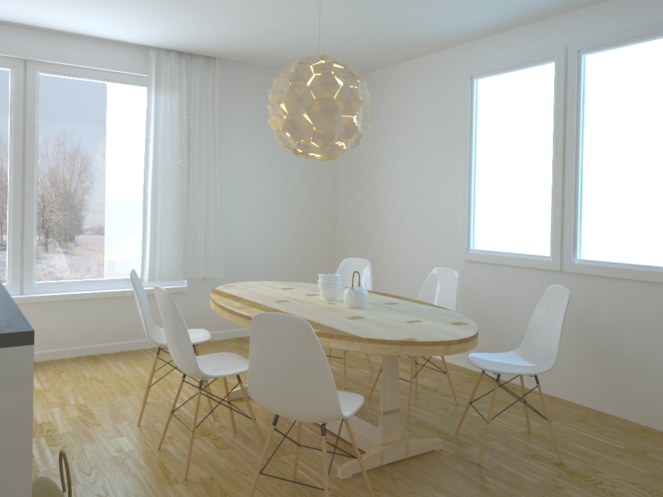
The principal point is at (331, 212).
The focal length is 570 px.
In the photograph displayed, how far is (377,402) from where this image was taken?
3.86 m

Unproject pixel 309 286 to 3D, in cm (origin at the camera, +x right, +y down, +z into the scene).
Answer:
(-16, 54, 421)

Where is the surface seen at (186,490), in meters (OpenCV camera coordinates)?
(-0.66, 1.27, 2.63)

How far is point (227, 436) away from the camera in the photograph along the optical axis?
3.25 metres

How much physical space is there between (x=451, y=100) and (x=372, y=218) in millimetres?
1485

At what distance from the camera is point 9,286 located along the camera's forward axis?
464 centimetres

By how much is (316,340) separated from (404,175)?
11.3 ft

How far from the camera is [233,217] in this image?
5641 millimetres

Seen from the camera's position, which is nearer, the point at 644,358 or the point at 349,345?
the point at 349,345

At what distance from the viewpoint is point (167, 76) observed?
17.0 ft

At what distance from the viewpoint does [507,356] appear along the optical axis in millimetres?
3324

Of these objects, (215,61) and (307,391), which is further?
(215,61)

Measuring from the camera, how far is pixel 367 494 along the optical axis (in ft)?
8.59

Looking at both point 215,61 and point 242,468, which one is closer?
point 242,468

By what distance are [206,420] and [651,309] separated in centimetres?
280

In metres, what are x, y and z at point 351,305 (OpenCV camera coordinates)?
(0.11, 0.54, 3.33)

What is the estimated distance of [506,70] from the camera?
441 cm

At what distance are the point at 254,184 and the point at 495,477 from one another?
3703 millimetres

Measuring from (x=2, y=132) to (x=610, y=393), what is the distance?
16.1ft

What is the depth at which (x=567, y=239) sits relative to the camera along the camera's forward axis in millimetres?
3941

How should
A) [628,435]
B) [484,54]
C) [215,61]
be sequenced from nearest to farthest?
[628,435], [484,54], [215,61]

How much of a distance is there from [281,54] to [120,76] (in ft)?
4.73

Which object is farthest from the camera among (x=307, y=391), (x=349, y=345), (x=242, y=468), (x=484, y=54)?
(x=484, y=54)
